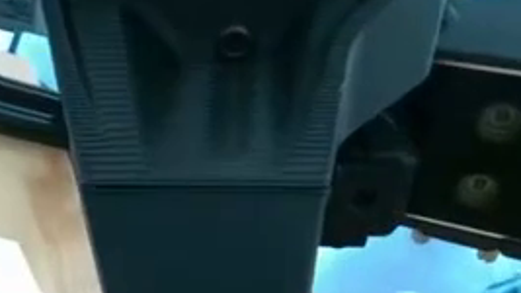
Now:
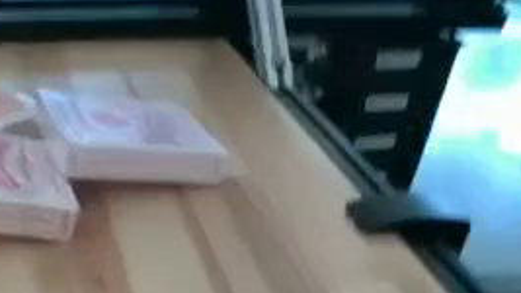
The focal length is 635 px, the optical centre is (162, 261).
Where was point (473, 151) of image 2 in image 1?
hidden
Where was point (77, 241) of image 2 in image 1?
out of view
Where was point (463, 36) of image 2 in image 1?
hidden
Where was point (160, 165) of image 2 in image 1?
out of view
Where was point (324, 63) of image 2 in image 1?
hidden
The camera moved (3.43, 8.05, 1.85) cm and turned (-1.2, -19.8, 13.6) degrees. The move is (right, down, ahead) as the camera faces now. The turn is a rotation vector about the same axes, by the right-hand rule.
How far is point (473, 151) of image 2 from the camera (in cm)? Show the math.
Same point in image 1: hidden, so can't triangulate
Depth by eye ~ 213.7 cm
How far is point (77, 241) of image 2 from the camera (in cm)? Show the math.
Same point in image 1: out of view, so can't triangulate
Depth by eye ~ 30.2 cm
